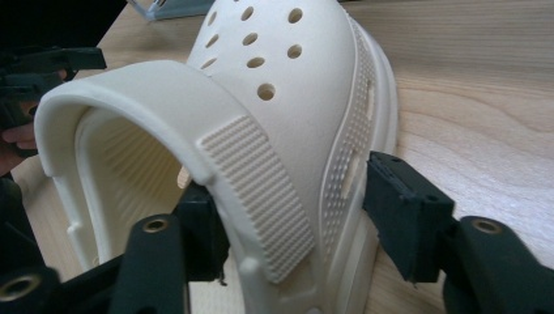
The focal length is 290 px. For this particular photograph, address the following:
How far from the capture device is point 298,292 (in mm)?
75

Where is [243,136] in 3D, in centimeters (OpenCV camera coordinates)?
(-0.8, -0.5, 6.7)

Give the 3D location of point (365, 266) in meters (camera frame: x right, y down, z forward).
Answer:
(0.031, 0.038, 0.098)

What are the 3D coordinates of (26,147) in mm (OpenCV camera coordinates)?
(-290, -11, 327)

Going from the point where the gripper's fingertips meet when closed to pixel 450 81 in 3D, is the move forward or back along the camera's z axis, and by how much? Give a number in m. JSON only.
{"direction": "forward", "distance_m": 0.029}

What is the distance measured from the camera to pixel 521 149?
0.375ft

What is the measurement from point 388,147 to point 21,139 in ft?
1.284

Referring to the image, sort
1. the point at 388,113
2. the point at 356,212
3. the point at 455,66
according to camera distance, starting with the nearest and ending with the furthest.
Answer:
the point at 356,212 → the point at 388,113 → the point at 455,66

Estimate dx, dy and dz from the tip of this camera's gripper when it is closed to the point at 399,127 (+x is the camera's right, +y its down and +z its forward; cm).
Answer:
(5.3, -2.1, 3.0)

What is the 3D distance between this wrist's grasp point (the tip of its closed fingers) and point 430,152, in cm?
6.7

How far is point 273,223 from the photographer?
6.8cm

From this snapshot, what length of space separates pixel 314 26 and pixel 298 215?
0.083 m

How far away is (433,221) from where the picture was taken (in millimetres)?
68

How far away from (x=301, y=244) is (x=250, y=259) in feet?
0.046

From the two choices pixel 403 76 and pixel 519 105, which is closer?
pixel 519 105

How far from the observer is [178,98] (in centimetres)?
7.7

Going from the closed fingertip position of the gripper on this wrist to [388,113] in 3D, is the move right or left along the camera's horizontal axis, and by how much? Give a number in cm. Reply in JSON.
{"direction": "right", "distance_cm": 3.8}

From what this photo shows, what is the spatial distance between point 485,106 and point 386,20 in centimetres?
8.6

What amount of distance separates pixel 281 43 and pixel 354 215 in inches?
2.83

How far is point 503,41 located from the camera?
136mm

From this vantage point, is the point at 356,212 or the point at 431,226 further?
the point at 356,212

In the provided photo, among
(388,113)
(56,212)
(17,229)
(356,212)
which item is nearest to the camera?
(356,212)

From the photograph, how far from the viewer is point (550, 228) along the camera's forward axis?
0.329 feet

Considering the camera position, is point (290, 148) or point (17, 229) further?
point (17, 229)

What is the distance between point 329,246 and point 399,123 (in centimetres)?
8.7

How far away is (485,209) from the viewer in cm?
11.2

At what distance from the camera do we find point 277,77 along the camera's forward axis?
0.097 metres
